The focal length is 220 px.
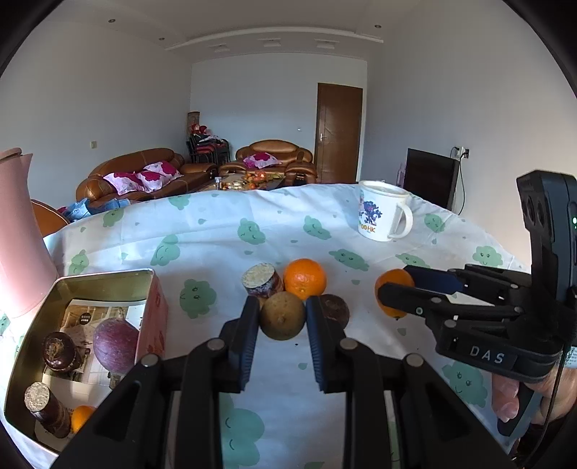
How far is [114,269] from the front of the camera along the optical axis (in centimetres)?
26.7

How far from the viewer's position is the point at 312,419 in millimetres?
122

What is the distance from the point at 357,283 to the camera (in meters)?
0.267

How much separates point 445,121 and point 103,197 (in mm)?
3334

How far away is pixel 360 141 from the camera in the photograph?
3.767 metres

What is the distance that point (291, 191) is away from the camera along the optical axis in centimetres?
44.4

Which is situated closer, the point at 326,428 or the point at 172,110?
the point at 326,428

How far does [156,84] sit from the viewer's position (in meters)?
2.459

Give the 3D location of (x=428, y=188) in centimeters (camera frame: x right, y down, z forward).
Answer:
(111.9, -45.2, 138.2)

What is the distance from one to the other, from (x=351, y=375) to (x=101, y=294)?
271 mm

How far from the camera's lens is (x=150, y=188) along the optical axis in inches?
82.37

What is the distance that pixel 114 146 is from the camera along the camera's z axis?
2.063 metres

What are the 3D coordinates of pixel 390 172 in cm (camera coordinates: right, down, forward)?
(152.3, -105.4, 272.3)

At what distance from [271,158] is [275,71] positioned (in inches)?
77.50

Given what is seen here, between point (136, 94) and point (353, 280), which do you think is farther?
point (136, 94)

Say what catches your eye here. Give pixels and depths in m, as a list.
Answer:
- brown round fruit (282, 315): 0.108 m
- dark round fruit (335, 308): 0.197 m
- purple fruit (116, 343): 0.114 m
- open pink tin (159, 310): 0.180 m

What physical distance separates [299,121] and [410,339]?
4.284 meters

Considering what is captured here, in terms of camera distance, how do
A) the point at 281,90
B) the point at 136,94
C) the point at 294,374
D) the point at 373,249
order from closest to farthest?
the point at 294,374 → the point at 373,249 → the point at 136,94 → the point at 281,90
